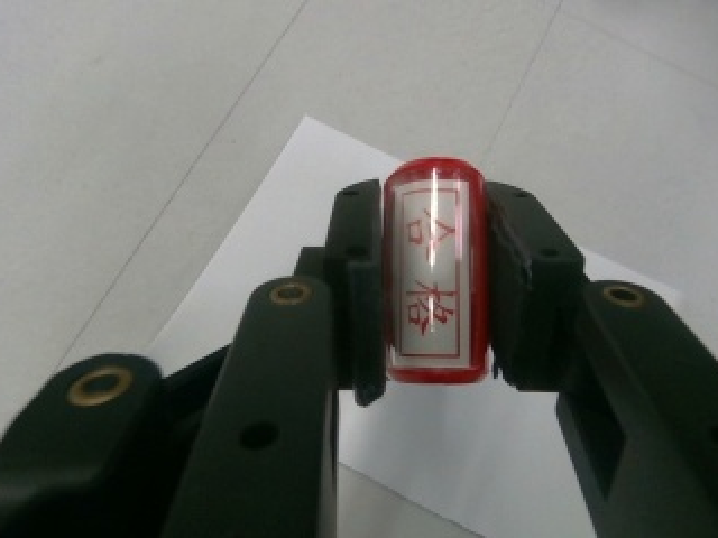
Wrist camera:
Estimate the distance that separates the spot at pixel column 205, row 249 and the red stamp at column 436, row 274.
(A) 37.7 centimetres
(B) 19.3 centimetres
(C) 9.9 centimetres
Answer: C
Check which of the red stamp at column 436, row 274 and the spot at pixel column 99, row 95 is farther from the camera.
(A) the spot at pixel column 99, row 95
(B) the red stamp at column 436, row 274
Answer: A
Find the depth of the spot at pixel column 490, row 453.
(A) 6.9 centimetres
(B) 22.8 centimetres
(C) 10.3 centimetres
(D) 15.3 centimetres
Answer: D
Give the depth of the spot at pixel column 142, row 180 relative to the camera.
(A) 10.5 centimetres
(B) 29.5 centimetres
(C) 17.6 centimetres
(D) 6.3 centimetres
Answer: C
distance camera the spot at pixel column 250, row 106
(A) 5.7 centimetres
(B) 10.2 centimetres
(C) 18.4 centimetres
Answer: C
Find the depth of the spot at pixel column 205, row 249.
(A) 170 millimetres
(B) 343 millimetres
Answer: A
